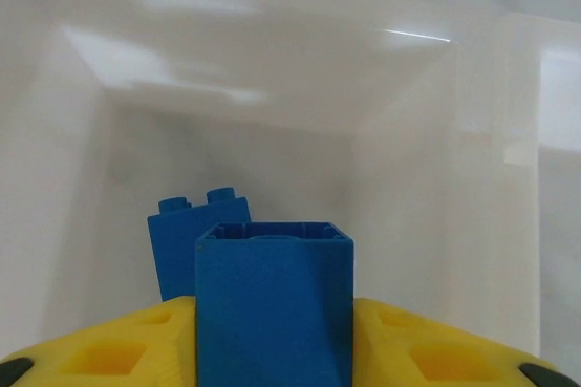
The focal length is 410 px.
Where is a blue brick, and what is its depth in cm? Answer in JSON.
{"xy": [273, 324], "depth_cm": 8.1}
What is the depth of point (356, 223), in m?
0.17
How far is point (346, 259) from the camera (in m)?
0.08
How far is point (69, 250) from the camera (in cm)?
13.9
